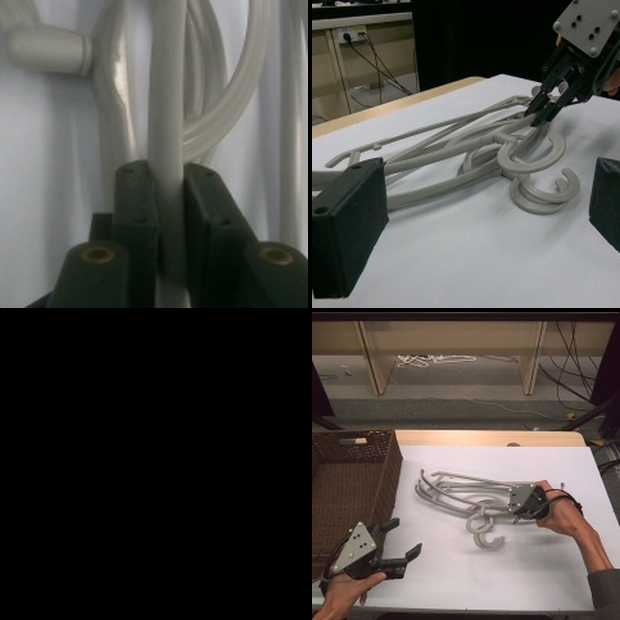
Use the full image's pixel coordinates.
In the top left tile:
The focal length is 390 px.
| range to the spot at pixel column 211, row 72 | 16.5 centimetres |
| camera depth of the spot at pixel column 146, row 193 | 8.6 centimetres |
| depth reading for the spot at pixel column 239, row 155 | 17.9 centimetres |
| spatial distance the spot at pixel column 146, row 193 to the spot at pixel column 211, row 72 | 9.3 centimetres |
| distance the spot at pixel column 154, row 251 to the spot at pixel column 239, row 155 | 11.3 centimetres |
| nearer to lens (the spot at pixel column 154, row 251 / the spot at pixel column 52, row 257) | The spot at pixel column 154, row 251 |
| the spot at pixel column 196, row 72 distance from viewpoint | 16.1 centimetres |
